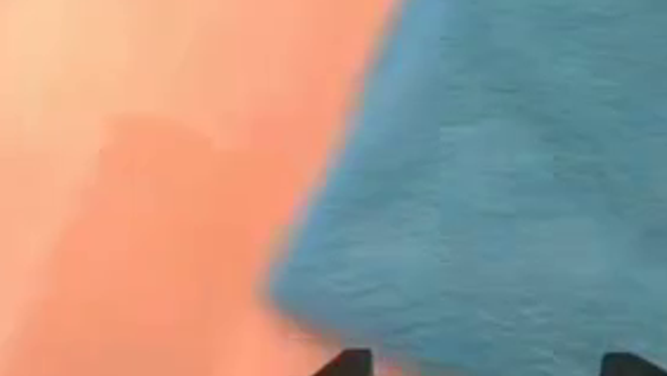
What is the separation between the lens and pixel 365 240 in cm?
16.1

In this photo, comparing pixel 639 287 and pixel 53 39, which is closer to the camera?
pixel 639 287

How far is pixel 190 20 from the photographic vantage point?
0.616ft

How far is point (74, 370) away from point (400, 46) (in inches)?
3.89

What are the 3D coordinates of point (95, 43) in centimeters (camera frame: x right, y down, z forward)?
(-5.5, -3.3, 19.0)

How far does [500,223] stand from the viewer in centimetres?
15.7

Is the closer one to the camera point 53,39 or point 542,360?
point 542,360

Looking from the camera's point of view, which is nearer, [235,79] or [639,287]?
[639,287]

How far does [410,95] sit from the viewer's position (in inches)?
6.72

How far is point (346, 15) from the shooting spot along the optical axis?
182 mm

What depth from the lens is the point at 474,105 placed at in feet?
0.549

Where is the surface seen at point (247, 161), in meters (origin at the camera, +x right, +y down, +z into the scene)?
(-0.018, -0.005, 0.172)

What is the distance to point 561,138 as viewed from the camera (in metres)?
0.161

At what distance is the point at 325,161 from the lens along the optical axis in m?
0.169

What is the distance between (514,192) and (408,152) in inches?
0.96

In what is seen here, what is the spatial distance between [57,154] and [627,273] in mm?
127

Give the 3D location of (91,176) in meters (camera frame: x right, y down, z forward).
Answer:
(-0.053, -0.002, 0.177)

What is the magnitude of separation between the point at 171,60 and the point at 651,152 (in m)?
0.109

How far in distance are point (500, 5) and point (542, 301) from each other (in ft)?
0.224

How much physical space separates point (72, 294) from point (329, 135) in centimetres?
6.5

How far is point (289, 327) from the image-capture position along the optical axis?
0.156 meters
